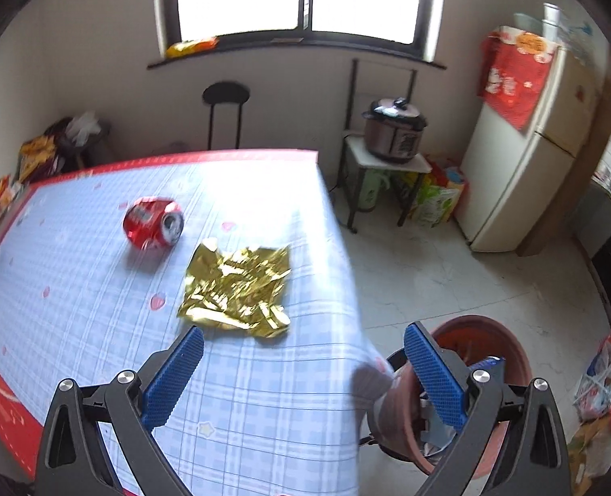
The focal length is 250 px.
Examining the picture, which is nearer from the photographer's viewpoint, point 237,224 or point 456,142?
point 237,224

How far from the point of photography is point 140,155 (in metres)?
1.213

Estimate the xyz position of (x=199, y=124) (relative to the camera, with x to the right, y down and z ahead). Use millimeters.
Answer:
(-579, -680, 1156)

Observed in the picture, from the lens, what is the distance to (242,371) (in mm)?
239

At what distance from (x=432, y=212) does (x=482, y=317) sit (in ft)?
3.890

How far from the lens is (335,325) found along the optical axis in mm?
243

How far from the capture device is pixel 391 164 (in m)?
1.052

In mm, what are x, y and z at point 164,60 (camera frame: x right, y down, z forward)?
(-687, -930, 811)

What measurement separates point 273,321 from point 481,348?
35.2 centimetres

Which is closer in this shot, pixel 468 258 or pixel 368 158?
pixel 368 158

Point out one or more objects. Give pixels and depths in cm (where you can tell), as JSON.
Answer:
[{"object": "rice cooker", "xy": [395, 131], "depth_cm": 92.4}, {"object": "white fridge", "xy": [521, 146]}, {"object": "brown round bin", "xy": [517, 355]}, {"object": "crumpled gold foil wrapper", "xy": [235, 291], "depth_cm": 28.7}, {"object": "floor", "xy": [553, 342]}]

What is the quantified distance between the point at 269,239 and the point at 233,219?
0.077 metres

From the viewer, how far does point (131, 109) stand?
970 mm

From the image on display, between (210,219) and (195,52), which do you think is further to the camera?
(195,52)

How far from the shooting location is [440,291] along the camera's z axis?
1134 mm

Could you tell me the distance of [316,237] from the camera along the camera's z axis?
340 mm

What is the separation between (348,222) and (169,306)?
1.170 meters

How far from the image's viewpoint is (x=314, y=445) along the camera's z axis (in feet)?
0.550
